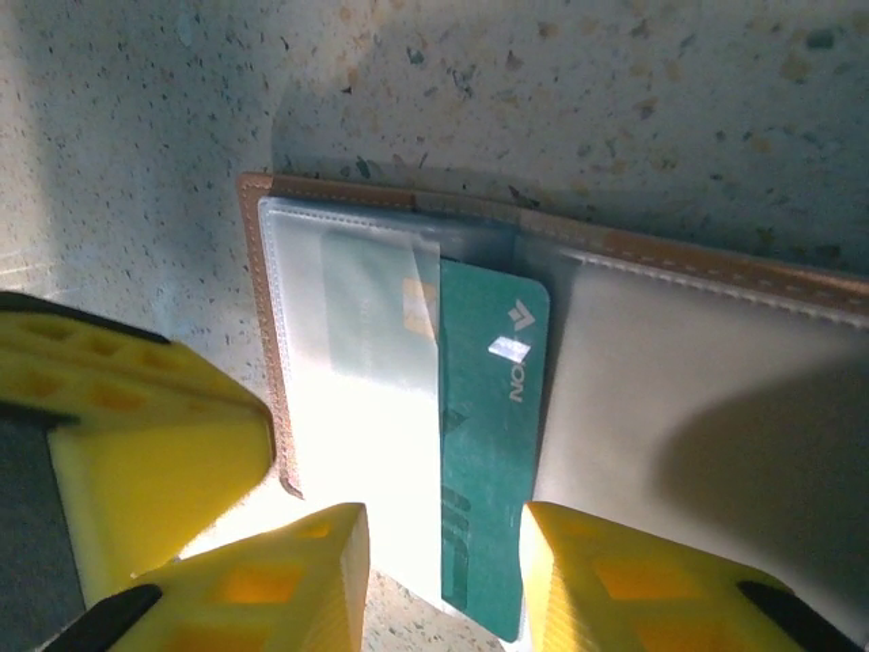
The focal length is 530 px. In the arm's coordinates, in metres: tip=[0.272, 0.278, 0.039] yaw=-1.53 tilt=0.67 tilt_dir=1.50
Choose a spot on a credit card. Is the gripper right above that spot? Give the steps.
Credit card: at (489, 447)
Going straight down, the gripper lands at: (497, 480)
Gap right in the picture ≈ -0.003 m
Gap up in the picture ≈ 0.007 m
Picture right, in the arm's axes = (cos(yaw), sin(yaw)) = (cos(-1.53), sin(-1.53)) = (0.041, -0.999)
Picture up, in the arm's axes = (-sin(yaw), cos(yaw)) = (0.999, 0.041)
Move = gap right × picture right + gap up × picture up = -0.003 × (0.041, -0.999) + 0.007 × (0.999, 0.041) = (0.007, 0.003) m
Target = tip + move = (0.272, 0.278) + (0.007, 0.003) = (0.279, 0.281) m
Distance to move = √(0.007² + 0.003²) = 0.008 m
Lined up (within 0.02 m)? 0.008 < 0.02, so yes
